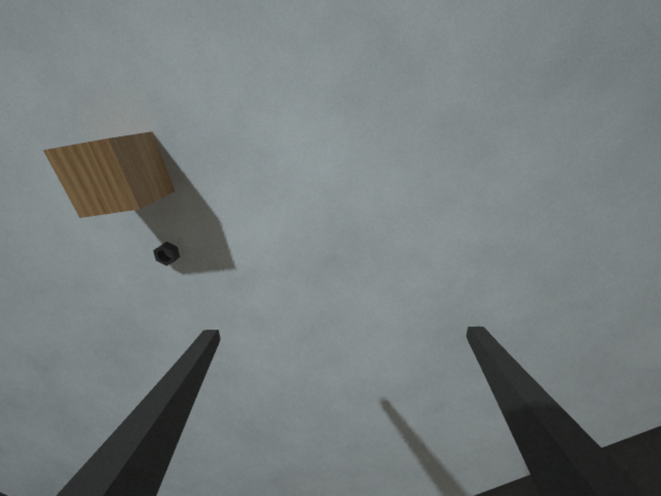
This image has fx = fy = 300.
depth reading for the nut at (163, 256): 20.0 cm
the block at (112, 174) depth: 14.5 cm
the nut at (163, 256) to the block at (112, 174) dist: 6.9 cm
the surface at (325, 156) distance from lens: 16.8 cm
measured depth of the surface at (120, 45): 15.1 cm
